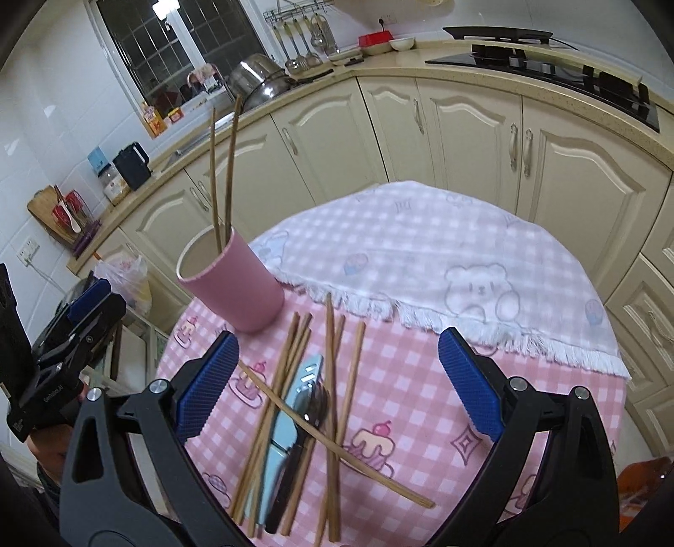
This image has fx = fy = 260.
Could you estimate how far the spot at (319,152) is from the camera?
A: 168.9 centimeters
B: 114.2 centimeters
B
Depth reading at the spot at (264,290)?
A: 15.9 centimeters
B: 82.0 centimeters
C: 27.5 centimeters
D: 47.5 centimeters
C
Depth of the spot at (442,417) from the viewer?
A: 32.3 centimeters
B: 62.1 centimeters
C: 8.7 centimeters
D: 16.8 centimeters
D
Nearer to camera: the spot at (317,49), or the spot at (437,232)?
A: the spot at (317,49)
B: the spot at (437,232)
B
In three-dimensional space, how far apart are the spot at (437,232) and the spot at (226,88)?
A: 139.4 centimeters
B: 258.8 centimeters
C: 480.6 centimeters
A
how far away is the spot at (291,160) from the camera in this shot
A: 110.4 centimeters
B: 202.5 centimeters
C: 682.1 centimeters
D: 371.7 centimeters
A
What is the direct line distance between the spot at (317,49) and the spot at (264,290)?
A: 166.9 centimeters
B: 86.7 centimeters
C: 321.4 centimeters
A
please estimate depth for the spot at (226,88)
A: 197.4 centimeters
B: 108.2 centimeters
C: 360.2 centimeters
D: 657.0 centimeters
B
